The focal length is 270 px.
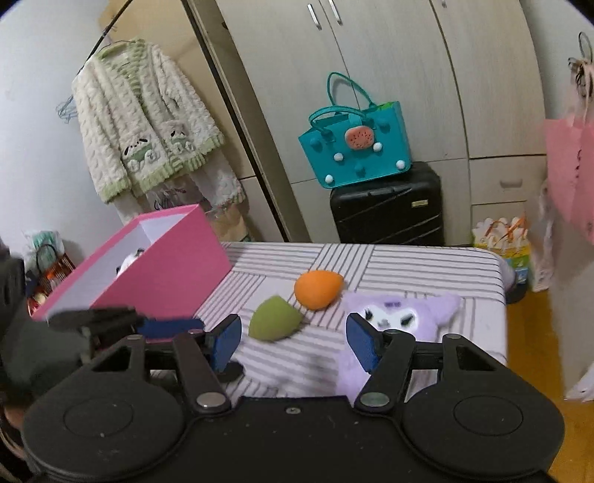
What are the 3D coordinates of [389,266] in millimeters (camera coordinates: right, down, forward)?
(109, 10, 296)

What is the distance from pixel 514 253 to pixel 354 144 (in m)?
0.707

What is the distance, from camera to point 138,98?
829mm

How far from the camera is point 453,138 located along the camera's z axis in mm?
761

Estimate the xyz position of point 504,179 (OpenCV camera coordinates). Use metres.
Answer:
(0.777, -0.287, 0.761)

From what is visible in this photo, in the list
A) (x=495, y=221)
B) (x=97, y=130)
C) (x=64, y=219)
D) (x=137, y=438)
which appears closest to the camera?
(x=137, y=438)

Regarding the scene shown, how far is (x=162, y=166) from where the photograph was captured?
0.918m

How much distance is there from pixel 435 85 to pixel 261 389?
0.943m

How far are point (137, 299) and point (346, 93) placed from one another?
869mm

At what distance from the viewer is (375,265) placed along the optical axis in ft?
1.002

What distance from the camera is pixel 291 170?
1049 mm

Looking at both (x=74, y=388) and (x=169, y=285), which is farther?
(x=169, y=285)

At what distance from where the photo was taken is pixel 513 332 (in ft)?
2.476

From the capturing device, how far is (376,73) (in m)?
0.722

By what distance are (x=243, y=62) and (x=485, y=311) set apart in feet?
3.416

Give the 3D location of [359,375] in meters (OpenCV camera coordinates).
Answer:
(0.047, 0.081, 0.177)

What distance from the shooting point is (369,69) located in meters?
0.719

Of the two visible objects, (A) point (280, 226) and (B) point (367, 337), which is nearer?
(B) point (367, 337)

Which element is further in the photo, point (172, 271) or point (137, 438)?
point (172, 271)

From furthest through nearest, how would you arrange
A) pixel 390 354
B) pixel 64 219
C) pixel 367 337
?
pixel 64 219 → pixel 367 337 → pixel 390 354

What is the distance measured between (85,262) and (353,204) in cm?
70.5

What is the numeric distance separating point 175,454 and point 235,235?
123.3cm

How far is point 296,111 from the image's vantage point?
0.892 meters
